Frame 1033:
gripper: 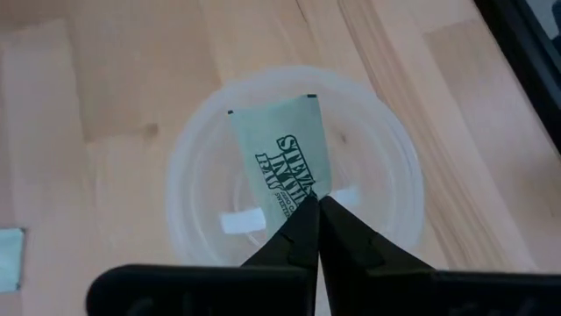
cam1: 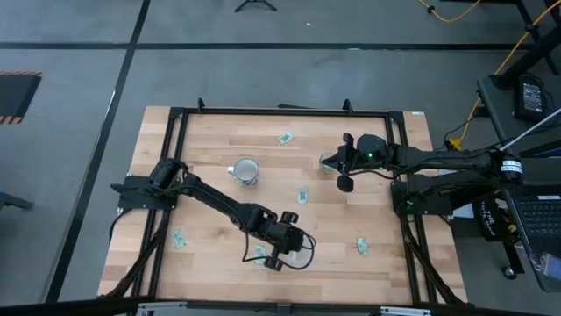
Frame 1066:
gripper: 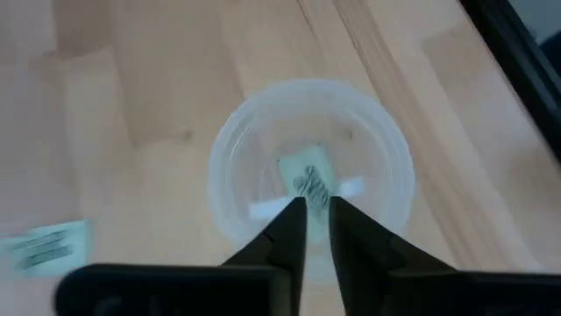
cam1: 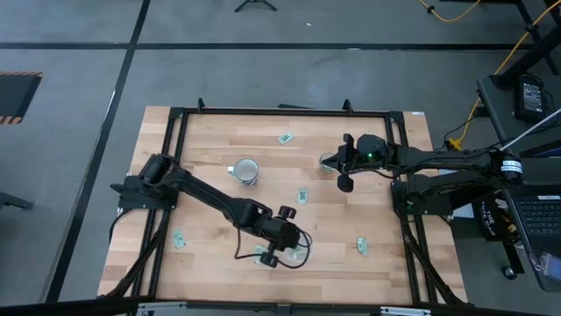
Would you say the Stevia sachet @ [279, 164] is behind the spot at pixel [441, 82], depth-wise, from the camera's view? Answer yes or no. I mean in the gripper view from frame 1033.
no
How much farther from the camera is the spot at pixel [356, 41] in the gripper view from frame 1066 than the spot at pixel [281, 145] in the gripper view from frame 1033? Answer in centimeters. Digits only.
11.1
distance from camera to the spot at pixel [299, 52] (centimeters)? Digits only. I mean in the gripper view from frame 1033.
18.3
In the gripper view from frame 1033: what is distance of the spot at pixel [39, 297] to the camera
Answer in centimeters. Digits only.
15.3
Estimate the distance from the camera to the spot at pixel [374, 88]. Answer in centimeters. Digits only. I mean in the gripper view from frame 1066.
20.3
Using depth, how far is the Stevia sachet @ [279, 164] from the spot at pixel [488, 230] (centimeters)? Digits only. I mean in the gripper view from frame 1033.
13.3
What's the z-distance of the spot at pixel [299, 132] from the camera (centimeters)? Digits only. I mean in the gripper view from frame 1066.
19.1
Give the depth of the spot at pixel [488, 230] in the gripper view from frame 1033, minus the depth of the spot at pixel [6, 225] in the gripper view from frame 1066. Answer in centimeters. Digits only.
-4.3
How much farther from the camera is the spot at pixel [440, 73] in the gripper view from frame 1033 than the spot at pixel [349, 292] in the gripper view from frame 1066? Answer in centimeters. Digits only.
9.9
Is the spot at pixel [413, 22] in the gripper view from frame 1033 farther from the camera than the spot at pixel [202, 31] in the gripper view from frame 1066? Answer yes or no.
no
